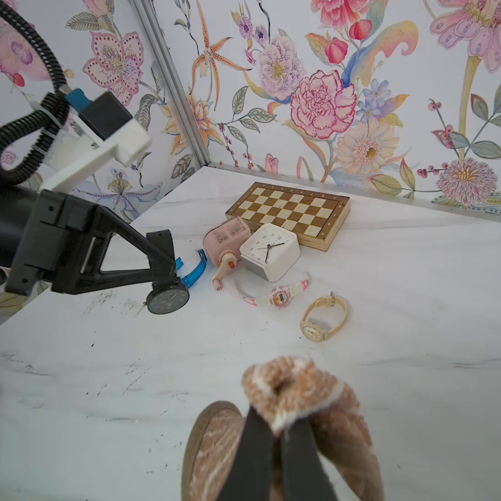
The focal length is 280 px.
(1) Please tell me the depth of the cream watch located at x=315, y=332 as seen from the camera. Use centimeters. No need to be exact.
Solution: 39 cm
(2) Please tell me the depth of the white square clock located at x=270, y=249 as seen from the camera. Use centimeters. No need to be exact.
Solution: 50 cm
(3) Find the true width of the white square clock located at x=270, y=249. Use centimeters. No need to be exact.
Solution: 9 cm
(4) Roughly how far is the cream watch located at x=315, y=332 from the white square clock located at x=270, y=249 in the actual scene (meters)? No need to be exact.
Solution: 0.16 m
